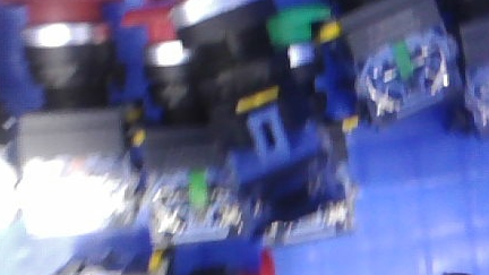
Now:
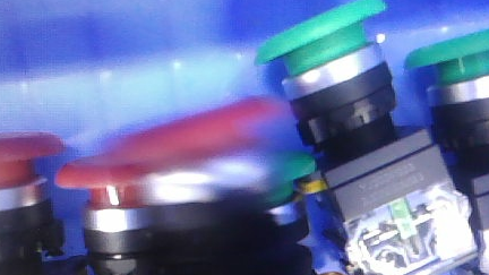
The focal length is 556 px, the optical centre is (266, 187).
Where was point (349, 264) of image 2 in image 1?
[356, 102]
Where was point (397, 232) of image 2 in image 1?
[397, 70]
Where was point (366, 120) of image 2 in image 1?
out of view
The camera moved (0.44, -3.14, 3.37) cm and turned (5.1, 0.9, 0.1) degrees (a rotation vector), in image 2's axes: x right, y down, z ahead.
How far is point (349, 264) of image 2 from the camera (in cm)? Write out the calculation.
Match in image 1: (356, 102)
Lens distortion: small
Corrected for the turn = (356, 102) rotated by (-5.1, -0.9, -0.1) degrees = (346, 152)
Parallax in y = 152 - 264 = -112 px
Pixels from centre = 152 - 187 = -35 px
Depth = (focal length * move down - pixels from centre * move ahead) / parallax = (556 * (-3.14) - (-35) * 3.37) / (-112) = (-1745.84 - (-117.95)) / (-112) = -1627.89 / (-112) = 14.5 cm
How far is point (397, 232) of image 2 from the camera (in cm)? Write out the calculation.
Match in image 1: (397, 70)
Lens distortion: small
Corrected for the turn = (397, 70) rotated by (-5.1, -0.9, -0.1) degrees = (386, 121)
Parallax in y = 121 - 232 = -111 px
Pixels from centre = 121 - 187 = -66 px
Depth = (focal length * move down - pixels from centre * move ahead) / parallax = (556 * (-3.14) - (-66) * 3.37) / (-111) = (-1745.84 - (-222.42)) / (-111) = -1523.42 / (-111) = 13.7 cm
